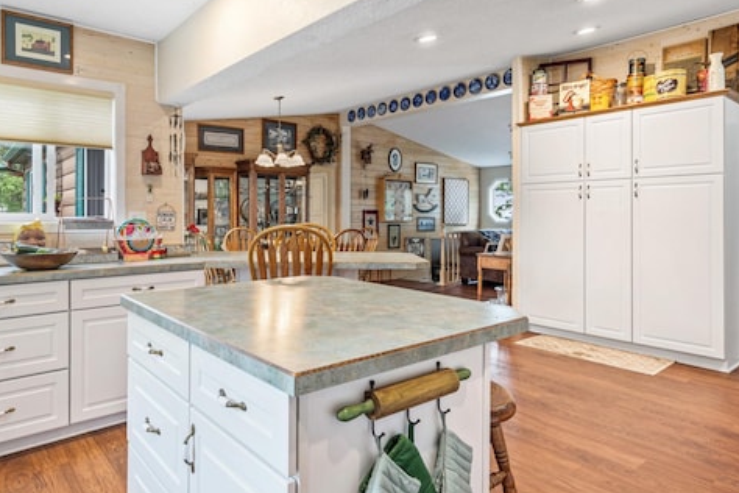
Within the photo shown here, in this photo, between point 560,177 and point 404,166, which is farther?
point 404,166

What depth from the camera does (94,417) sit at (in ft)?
8.04

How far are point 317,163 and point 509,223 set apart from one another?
211 inches

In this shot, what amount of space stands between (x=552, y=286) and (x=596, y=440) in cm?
223

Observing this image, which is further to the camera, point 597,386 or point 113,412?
point 597,386

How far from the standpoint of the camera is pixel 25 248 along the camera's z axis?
232 cm

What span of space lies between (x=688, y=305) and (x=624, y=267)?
0.50m

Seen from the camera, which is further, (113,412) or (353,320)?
(113,412)

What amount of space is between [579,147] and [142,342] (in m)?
4.07

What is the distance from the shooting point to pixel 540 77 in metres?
4.71

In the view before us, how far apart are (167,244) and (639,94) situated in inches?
153

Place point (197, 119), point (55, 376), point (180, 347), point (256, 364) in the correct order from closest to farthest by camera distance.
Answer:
point (256, 364) < point (180, 347) < point (55, 376) < point (197, 119)

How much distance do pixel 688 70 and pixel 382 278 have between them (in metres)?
5.03

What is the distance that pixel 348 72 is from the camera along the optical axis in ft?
16.6

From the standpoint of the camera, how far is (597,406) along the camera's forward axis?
309cm

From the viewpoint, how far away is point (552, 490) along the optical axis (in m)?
2.13

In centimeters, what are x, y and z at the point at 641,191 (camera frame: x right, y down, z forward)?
(213, -44, 410)

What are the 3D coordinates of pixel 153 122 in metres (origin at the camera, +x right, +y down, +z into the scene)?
(-1.53, -0.88, 3.30)

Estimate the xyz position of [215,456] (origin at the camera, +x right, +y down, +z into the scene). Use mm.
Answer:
(-353, 478, 1095)

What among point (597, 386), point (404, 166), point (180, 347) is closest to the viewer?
point (180, 347)

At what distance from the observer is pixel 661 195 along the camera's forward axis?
4.01 metres

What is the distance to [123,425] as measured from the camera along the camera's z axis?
259 centimetres

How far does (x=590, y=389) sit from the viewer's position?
339 centimetres
